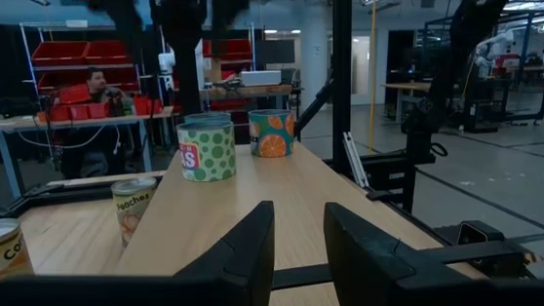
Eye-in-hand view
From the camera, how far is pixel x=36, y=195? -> 2.3 feet
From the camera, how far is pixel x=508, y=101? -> 18.0 feet
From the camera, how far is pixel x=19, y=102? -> 10.1 feet
